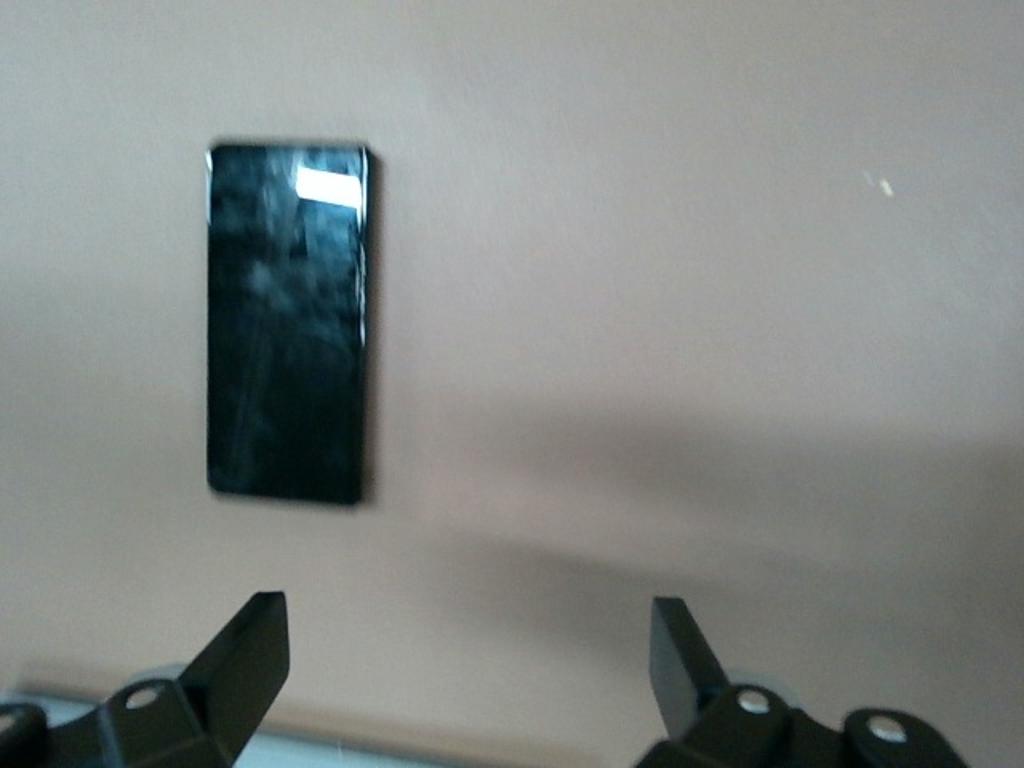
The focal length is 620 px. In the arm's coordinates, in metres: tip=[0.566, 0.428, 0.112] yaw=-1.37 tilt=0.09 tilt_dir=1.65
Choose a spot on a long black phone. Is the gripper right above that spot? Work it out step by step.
Long black phone: at (285, 215)
Going straight down, the gripper lands at: (513, 490)
Error right in the image ≈ -0.096 m
Error up in the image ≈ 0.124 m
Image right, in the arm's axes = (cos(yaw), sin(yaw)) = (cos(-1.37), sin(-1.37)) = (0.199, -0.980)
Image up, in the arm's axes = (-sin(yaw), cos(yaw)) = (0.980, 0.199)
Move = error right × image right + error up × image up = -0.096 × (0.199, -0.980) + 0.124 × (0.980, 0.199) = (0.102, 0.119) m
New position = tip + move = (0.566, 0.428) + (0.102, 0.119) = (0.668, 0.547) m
Length of the move = √(0.102² + 0.119²) = 0.157 m
Lined up (within 0.02 m)? 0.157 ≥ 0.02, so no
